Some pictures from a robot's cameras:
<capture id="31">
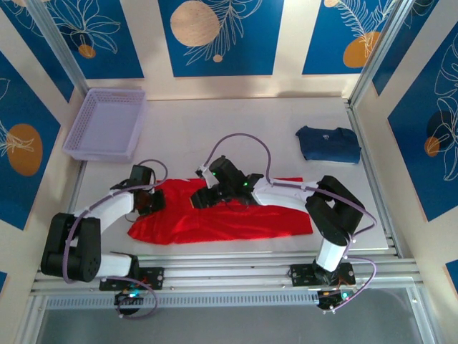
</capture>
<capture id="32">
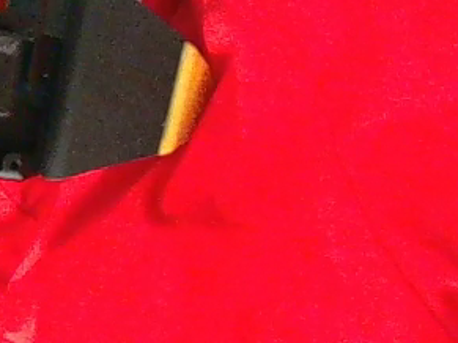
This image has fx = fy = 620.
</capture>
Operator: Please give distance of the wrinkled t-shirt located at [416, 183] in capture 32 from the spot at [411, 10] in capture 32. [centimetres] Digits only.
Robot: 4.7
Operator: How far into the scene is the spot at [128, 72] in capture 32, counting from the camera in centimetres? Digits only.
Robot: 18.1
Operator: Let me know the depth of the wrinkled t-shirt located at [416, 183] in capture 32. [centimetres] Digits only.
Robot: 16.1
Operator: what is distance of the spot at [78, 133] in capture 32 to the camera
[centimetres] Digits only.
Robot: 17.7
